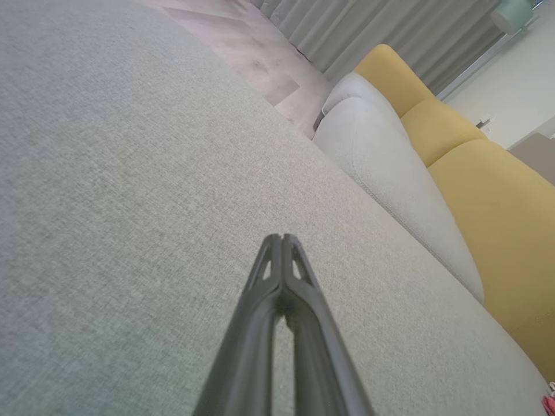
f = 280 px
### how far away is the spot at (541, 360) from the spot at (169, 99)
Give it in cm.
About 103.4 cm

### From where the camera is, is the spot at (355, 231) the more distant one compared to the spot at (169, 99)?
Yes

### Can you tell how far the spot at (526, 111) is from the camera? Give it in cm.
About 176.1 cm

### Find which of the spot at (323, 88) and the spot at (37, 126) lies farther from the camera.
The spot at (323, 88)

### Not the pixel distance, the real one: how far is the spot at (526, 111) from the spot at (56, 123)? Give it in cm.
About 241.5 cm

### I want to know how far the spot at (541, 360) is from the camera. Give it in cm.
About 68.9 cm

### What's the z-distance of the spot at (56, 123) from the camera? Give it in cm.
About 16.0 cm

